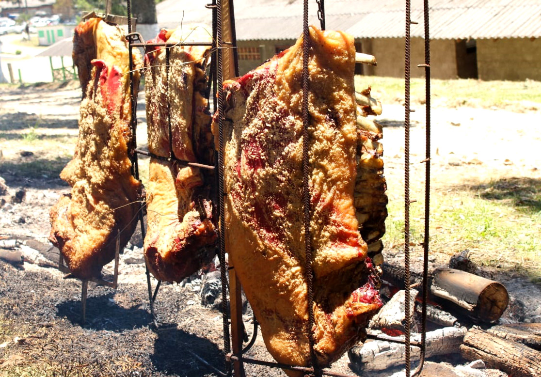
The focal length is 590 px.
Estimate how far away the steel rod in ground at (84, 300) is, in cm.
434.8
